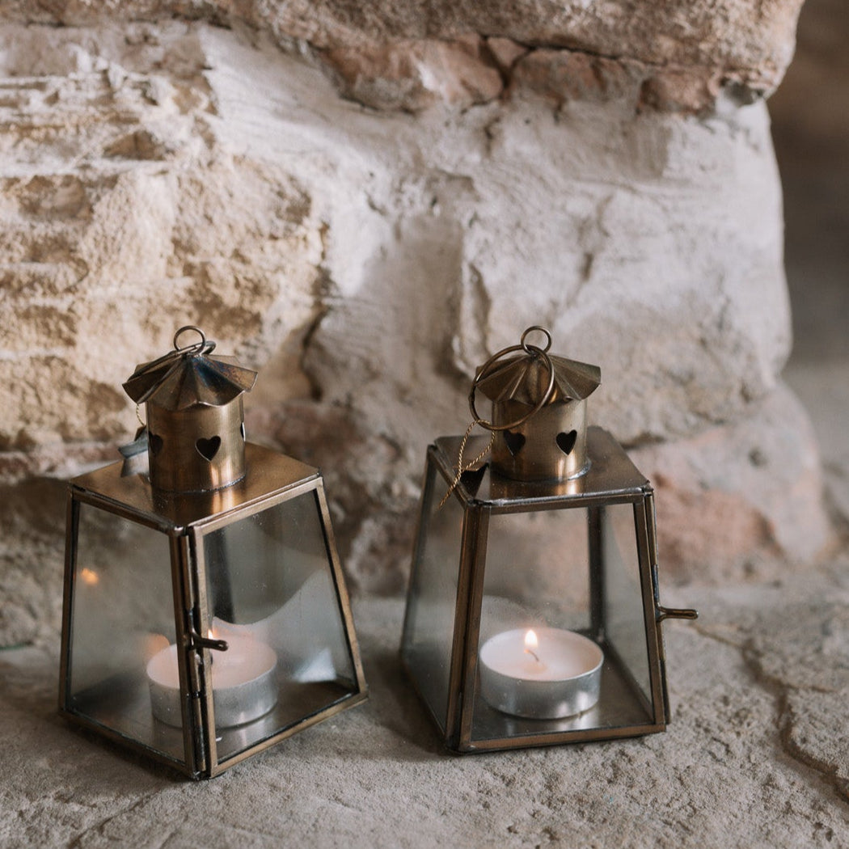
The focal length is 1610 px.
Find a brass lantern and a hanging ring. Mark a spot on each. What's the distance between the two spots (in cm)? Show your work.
Brass lantern: pixel (202, 582), depth: about 46.3 cm
Hanging ring: pixel (498, 356), depth: about 47.0 cm
Offset in the image plane: about 10.8 cm
Depth offset = 47.0 - 46.3 = 0.7 cm
Distance = sqrt(offset in the image plane^2 + depth offset^2) = sqrt(10.8^2 + 0.7^2) = 10.8 cm
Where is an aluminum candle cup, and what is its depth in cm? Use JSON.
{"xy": [228, 683], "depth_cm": 48.6}
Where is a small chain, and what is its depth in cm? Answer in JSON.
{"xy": [468, 464], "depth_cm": 49.3}
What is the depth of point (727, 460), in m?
0.593
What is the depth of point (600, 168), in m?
0.551
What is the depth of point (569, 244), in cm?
55.3
